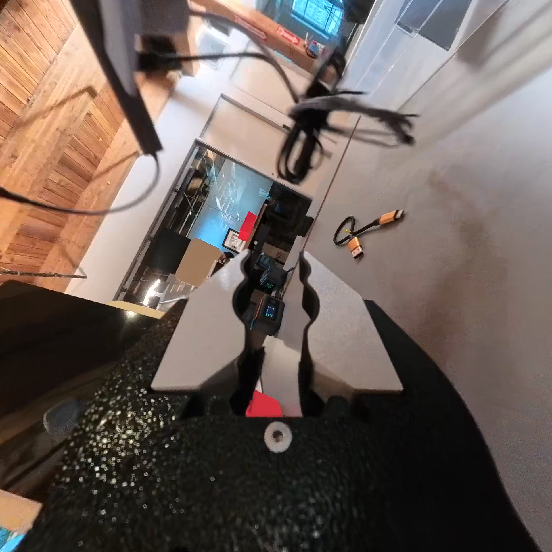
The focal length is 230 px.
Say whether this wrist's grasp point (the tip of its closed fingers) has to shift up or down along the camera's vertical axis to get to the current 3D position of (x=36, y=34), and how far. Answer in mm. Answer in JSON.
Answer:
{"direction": "up", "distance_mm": 2255}

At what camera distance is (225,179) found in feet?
13.45

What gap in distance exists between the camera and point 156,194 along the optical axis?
3.80 m

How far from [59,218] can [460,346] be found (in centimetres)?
457.0

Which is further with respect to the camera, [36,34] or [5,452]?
[36,34]

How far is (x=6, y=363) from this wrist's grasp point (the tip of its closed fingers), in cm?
59.0

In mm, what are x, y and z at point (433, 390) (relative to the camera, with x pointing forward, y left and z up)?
(63, -43, -31)

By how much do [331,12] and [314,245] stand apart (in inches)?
224.11

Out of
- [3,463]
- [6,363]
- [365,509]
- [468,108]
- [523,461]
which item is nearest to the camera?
[365,509]

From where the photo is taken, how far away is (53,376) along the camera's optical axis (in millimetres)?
415

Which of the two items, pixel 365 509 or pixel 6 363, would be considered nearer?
pixel 365 509

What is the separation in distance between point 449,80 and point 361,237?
0.630 ft

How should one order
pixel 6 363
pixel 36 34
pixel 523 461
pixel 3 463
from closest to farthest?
1. pixel 523 461
2. pixel 3 463
3. pixel 6 363
4. pixel 36 34

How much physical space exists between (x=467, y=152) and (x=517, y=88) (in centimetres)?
4.4

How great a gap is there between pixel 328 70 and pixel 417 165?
12.8cm

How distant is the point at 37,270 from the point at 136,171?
6.637ft

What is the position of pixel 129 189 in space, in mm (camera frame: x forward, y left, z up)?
(3726, 2362, 1390)

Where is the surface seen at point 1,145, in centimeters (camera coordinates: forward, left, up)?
(228.9, 271.6, 129.2)

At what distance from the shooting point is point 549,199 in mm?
115

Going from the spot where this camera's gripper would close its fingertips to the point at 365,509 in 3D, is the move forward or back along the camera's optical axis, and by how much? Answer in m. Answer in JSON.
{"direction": "back", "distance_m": 0.111}

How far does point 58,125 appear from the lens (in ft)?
7.89

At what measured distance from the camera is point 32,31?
2139 mm

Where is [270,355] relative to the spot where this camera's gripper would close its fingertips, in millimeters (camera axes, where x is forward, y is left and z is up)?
(302, 10, -171)

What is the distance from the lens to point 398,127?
22.1 centimetres

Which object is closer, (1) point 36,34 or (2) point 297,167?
(2) point 297,167

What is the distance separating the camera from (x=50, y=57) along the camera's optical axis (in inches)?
93.11

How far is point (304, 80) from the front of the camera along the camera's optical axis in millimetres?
4399
